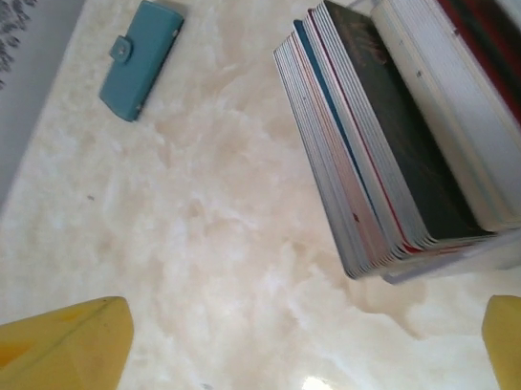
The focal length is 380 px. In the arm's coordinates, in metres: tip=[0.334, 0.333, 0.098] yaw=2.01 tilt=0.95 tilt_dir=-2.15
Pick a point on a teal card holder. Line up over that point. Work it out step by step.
Teal card holder: pixel (141, 59)
Spot straight below the gripper: (429, 305)
Gap right in the picture ≈ -0.224 m
Gap up in the picture ≈ 0.203 m
Picture right, in the arm's axes = (cos(yaw), sin(yaw)) = (cos(2.01), sin(2.01)) = (-0.425, 0.905)
Picture up, in the arm's axes = (-sin(yaw), cos(yaw)) = (-0.905, -0.425)
Move = gap right · picture right + gap up · picture up = -0.224 · (-0.425, 0.905) + 0.203 · (-0.905, -0.425) = (-0.089, -0.289) m
New position = tip + move = (0.334, 0.333) + (-0.089, -0.289) = (0.245, 0.044) m
Length of the move = √((-0.089)² + (-0.289)²) = 0.302 m
Lined up before moving (within 0.02 m)? 0.302 ≥ 0.02, so no
